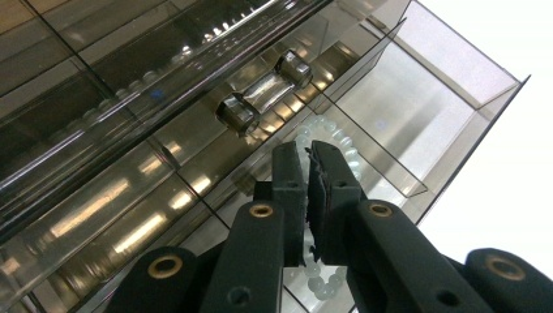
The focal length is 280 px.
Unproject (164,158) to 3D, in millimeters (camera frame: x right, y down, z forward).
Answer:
(-33, 0, 84)

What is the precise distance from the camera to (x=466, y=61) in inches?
8.48

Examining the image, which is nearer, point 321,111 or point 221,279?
point 221,279

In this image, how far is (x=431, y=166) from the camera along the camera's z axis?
0.18 m

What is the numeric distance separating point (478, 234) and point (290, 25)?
0.17 metres

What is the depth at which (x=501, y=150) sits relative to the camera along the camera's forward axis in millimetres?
189

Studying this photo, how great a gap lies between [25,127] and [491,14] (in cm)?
35.0

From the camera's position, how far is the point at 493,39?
22.6 cm

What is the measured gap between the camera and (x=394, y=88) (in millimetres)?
201

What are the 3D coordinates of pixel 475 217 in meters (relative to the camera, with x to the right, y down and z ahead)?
(0.121, 0.037, 0.171)

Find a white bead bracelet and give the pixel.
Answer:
(333, 133)

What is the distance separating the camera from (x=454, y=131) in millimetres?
192

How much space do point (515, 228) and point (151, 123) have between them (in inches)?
8.22

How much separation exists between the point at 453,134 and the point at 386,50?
7.9cm

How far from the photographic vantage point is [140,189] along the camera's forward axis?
0.09 metres

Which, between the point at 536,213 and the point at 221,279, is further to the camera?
the point at 536,213

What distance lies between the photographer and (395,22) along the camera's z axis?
0.17 metres

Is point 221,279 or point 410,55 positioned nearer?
point 221,279
